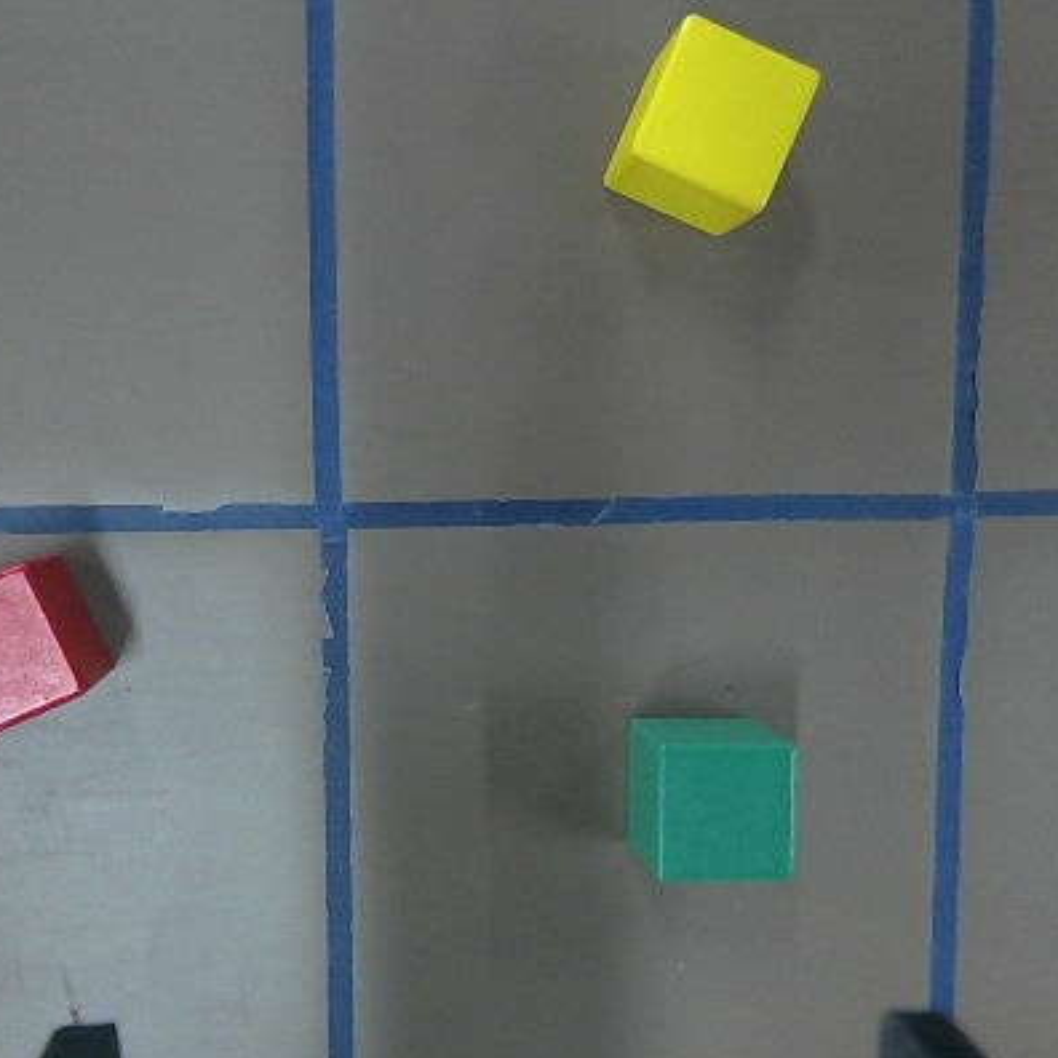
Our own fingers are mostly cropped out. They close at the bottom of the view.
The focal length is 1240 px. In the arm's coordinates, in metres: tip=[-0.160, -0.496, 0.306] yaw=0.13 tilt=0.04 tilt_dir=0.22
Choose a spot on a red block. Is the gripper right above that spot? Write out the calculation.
Red block: pixel (9, 647)
Where the gripper would land: (397, 668)
Error right in the image ≈ -0.132 m
Error up in the image ≈ 0.015 m
Image right, in the arm's axes = (cos(yaw), sin(yaw)) = (cos(0.13), sin(0.13)) = (0.992, 0.130)
Image up, in the arm's axes = (-sin(yaw), cos(yaw)) = (-0.130, 0.992)
Move = error right · image right + error up · image up = -0.132 · (0.992, 0.130) + 0.015 · (-0.130, 0.992) = (-0.133, -0.002) m
Target = tip + move = (-0.160, -0.496) + (-0.133, -0.002) = (-0.293, -0.498) m
Distance to move = √((-0.133)² + (-0.002)²) = 0.133 m
Lined up (within 0.02 m)? 0.133 ≥ 0.02, so no
